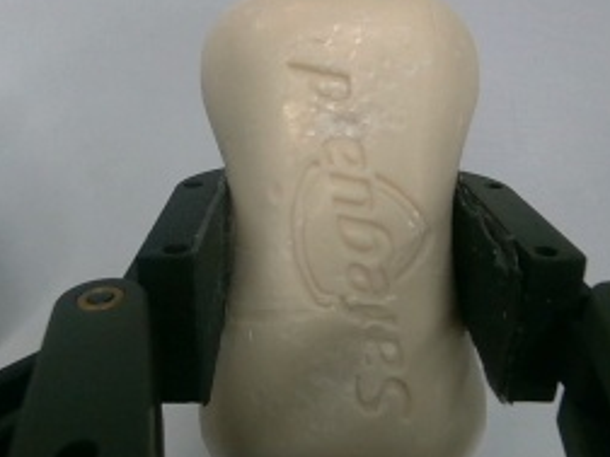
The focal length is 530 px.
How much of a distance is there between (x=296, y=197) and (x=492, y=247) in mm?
31

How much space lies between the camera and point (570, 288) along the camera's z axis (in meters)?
0.072

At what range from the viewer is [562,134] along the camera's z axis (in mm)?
205

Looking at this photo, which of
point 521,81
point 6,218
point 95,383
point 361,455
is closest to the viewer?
point 95,383

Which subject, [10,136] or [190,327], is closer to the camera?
[190,327]

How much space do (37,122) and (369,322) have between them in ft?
0.539

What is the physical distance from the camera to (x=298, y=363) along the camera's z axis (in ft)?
0.257

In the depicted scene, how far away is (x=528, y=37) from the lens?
21.0cm

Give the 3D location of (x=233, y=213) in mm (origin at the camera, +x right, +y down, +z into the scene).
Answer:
(-12, -2, 89)

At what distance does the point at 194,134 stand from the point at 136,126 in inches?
0.84

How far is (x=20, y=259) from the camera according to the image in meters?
0.182

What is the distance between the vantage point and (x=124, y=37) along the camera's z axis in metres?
0.199

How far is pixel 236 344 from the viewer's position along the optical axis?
8.3cm

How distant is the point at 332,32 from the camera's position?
0.077m

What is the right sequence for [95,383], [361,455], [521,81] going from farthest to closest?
[521,81] > [361,455] > [95,383]

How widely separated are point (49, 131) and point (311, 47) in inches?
5.82

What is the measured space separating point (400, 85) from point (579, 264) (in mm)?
36

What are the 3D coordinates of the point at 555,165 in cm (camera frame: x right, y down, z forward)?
(9.7, -2.4, 20.3)

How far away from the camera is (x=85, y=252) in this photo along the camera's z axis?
184 mm

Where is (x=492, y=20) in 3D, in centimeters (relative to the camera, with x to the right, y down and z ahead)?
(7.6, -8.4, 21.0)

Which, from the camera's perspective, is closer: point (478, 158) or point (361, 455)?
point (361, 455)

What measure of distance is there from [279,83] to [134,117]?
132 mm

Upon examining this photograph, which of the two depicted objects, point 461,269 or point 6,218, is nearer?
point 461,269
